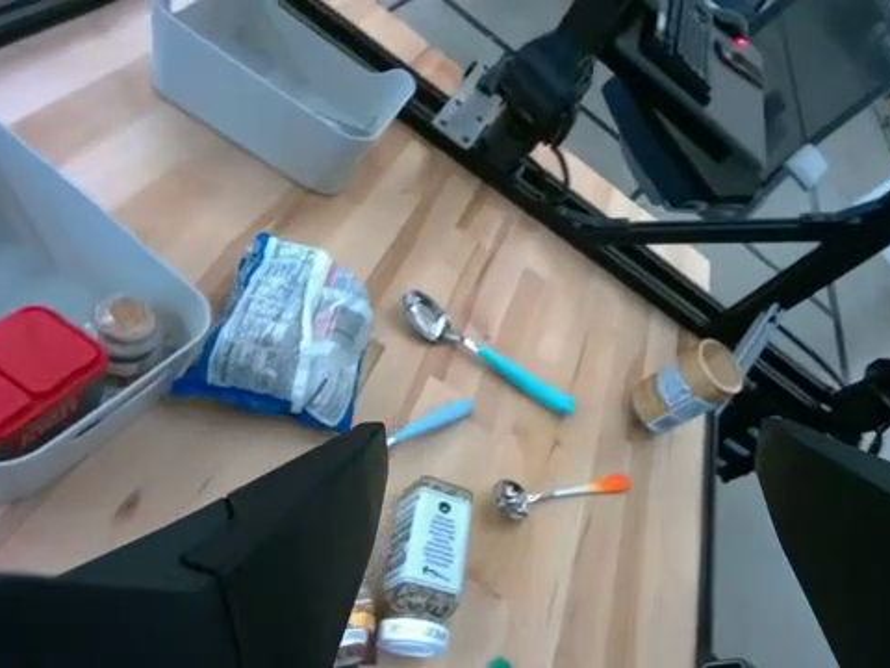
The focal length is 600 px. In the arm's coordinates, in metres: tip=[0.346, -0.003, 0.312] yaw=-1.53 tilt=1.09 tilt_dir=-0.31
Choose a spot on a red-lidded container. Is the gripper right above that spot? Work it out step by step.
Red-lidded container: pixel (10, 379)
Spot straight below the gripper: below the picture
Offset right in the picture ≈ -0.137 m
Offset up in the picture ≈ 0.099 m
Picture right, in the arm's axes = (cos(yaw), sin(yaw)) = (cos(-1.53), sin(-1.53)) = (0.041, -0.999)
Picture up, in the arm's axes = (-sin(yaw), cos(yaw)) = (0.999, 0.041)
Move = offset right × picture right + offset up × picture up = -0.137 × (0.041, -0.999) + 0.099 × (0.999, 0.041) = (0.093, 0.141) m
New position = tip + move = (0.346, -0.003) + (0.093, 0.141) = (0.439, 0.138) m
Distance to move = √(0.093² + 0.141²) = 0.169 m
Lined up (within 0.02 m)? 0.169 ≥ 0.02, so no
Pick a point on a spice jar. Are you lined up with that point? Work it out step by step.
Spice jar: pixel (431, 527)
Spot straight below the gripper: below the picture
Offset right in the picture ≈ 0.101 m
Offset up in the picture ≈ 0.087 m
Picture right, in the arm's axes = (cos(yaw), sin(yaw)) = (cos(-1.53), sin(-1.53)) = (0.041, -0.999)
Picture up, in the arm's axes = (-sin(yaw), cos(yaw)) = (0.999, 0.041)
Move = offset right × picture right + offset up × picture up = 0.101 × (0.041, -0.999) + 0.087 × (0.999, 0.041) = (0.091, -0.097) m
New position = tip + move = (0.346, -0.003) + (0.091, -0.097) = (0.437, -0.100) m
Distance to move = √(0.091² + (-0.097)²) = 0.133 m
Lined up (within 0.02 m)? 0.133 ≥ 0.02, so no
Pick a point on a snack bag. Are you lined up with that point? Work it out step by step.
Snack bag: pixel (279, 362)
Spot straight below the gripper: below the picture
Offset right in the picture ≈ -0.021 m
Offset up in the picture ≈ 0.173 m
Picture right, in the arm's axes = (cos(yaw), sin(yaw)) = (cos(-1.53), sin(-1.53)) = (0.041, -0.999)
Picture up, in the arm's axes = (-sin(yaw), cos(yaw)) = (0.999, 0.041)
Move = offset right × picture right + offset up × picture up = -0.021 × (0.041, -0.999) + 0.173 × (0.999, 0.041) = (0.172, 0.028) m
New position = tip + move = (0.346, -0.003) + (0.172, 0.028) = (0.518, 0.025) m
Distance to move = √(0.172² + 0.028²) = 0.174 m
Lined up (within 0.02 m)? 0.174 ≥ 0.02, so no
